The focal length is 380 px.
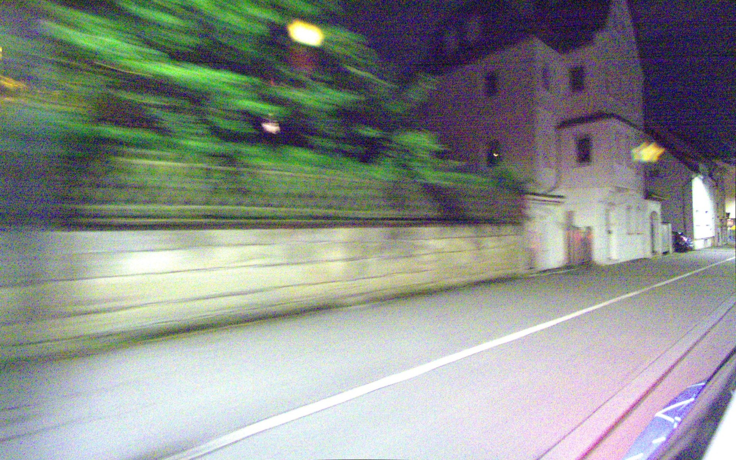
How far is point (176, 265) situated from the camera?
5030mm

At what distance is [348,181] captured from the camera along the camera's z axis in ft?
23.0

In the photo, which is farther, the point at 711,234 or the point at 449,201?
the point at 711,234

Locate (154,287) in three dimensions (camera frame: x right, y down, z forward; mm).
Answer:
(-2664, 760, 4852)

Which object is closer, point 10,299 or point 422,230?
point 10,299

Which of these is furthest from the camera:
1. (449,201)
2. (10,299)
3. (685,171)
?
(685,171)

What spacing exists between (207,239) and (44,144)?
6.74 feet

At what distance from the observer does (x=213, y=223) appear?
5.34 metres

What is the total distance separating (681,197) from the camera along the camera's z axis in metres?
28.0

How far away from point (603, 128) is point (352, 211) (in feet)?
41.7

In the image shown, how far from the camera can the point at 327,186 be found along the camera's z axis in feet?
23.7

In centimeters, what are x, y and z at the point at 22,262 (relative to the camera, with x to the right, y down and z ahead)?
(-362, 38, 405)

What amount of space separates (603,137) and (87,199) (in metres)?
16.5

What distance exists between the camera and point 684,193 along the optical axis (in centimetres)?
2784

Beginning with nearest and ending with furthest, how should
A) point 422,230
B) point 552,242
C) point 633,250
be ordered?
point 422,230 < point 552,242 < point 633,250

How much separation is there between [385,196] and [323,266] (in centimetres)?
198

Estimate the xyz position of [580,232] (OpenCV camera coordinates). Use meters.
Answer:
(7.87, 0.23, 13.77)

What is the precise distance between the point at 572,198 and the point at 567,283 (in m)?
7.45

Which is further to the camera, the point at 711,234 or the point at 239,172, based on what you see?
the point at 711,234

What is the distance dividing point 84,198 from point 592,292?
951cm

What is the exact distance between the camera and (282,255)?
6.04 meters

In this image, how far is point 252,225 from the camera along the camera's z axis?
18.8 feet

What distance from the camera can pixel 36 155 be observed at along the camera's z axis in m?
3.87
